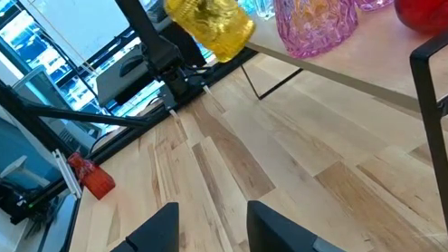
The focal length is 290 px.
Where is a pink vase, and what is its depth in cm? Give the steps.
Pixel: (316, 22)
Endpoints: (278, 29), (354, 29)
Size in pixels = 354 − 278 = 76 px
True size ≈ 6.8 cm
Depth = focal length × true size / size in pixels = 290 × 6.8 / 76 = 25.9 cm
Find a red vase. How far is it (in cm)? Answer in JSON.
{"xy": [428, 16], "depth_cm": 19.6}
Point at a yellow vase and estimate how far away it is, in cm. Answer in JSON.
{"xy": [213, 19], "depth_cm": 34.0}
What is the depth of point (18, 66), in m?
3.397
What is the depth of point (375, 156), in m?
0.340
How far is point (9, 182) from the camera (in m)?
0.860
